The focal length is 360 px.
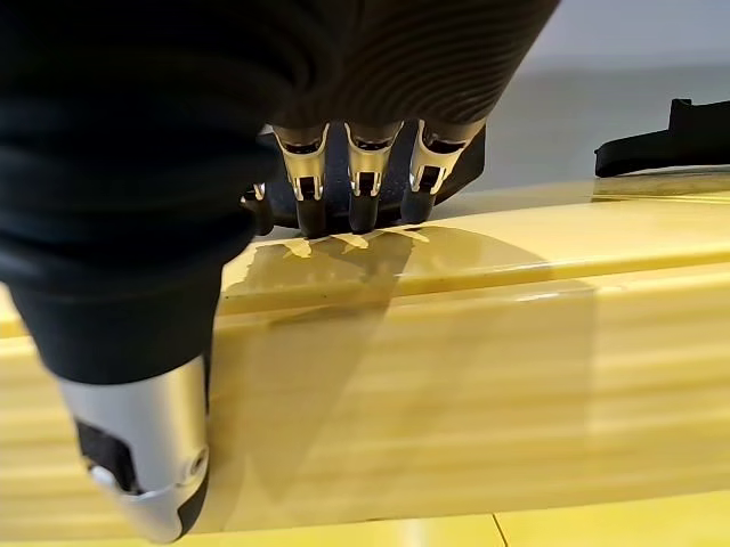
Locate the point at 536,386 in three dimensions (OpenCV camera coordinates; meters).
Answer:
(0.048, 0.024, 0.091)

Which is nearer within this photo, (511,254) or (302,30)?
(302,30)

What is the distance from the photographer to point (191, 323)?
0.064 metres

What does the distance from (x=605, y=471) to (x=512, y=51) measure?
0.350 feet

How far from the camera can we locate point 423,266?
0.094m

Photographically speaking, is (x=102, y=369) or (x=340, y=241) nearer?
(x=102, y=369)

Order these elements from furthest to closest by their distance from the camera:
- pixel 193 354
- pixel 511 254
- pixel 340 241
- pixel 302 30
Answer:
pixel 340 241 > pixel 511 254 > pixel 193 354 > pixel 302 30

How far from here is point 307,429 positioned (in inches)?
3.80

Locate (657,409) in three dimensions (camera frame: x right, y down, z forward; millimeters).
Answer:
(80, 31, 92)

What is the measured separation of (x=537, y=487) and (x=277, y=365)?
7.9cm

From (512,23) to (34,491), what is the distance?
0.538 feet

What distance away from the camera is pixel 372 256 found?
0.107 metres

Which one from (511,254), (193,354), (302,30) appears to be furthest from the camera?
(511,254)

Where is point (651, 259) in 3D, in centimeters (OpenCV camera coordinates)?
(7.4, -0.8, 8.8)

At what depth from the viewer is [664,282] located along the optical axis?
0.275 feet

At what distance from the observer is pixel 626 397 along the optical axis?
9.2 cm

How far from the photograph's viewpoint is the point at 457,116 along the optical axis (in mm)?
92

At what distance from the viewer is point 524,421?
3.72 inches

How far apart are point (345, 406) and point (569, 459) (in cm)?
6.3

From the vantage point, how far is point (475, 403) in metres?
0.093

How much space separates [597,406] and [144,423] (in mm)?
105

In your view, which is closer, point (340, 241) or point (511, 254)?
point (511, 254)

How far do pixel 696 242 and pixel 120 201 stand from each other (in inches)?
4.87
